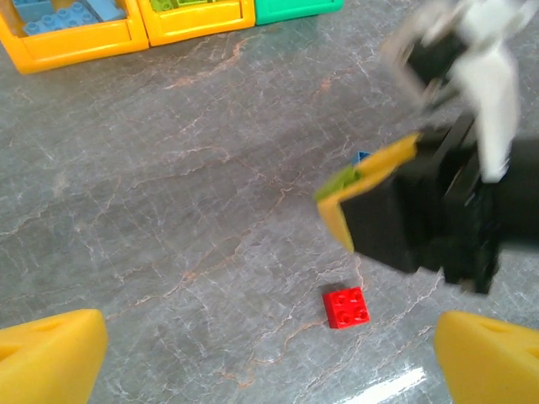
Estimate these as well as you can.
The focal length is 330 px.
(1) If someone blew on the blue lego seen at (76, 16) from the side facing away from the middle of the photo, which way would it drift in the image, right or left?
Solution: right
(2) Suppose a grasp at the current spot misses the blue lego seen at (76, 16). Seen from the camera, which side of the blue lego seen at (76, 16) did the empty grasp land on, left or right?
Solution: right
